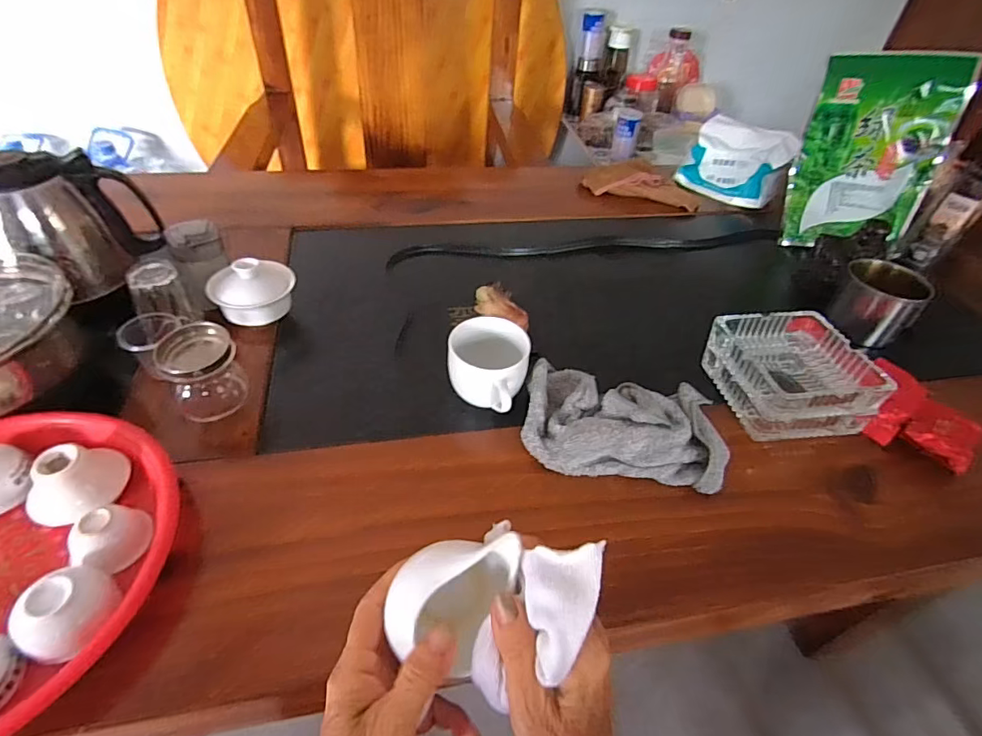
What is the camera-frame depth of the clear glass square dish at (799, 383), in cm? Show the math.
Edge pixels: (711, 379), (884, 371)
Actual size across the view ≈ 17.4 cm
Apparent size = √((884 − 711)² + (379 − 371)²) = 173 px
Focal length ≈ 510 px
Depth = focal length × actual size ÷ apparent size = 510 × 17.4 ÷ 173 = 51.3 cm
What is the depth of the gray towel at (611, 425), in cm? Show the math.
Edge pixels: (525, 416), (729, 453)
Actual size across the view ≈ 19.1 cm
Apparent size = √((729 − 525)² + (453 − 416)²) = 207 px
Depth = focal length × actual size ÷ apparent size = 510 × 19.1 ÷ 207 = 47.1 cm
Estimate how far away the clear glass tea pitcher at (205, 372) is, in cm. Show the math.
Edge pixels: (177, 327), (227, 417)
Actual size across the view ≈ 9.4 cm
Apparent size = √((227 − 177)² + (417 − 327)²) = 103 px
Depth = focal length × actual size ÷ apparent size = 510 × 9.4 ÷ 103 = 46.5 cm
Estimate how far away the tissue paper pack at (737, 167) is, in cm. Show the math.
Edge pixels: (691, 146), (780, 179)
Actual size across the view ≈ 16.1 cm
Apparent size = √((780 − 691)² + (179 − 146)²) = 95 px
Depth = focal length × actual size ÷ apparent size = 510 × 16.1 ÷ 95 = 86.4 cm
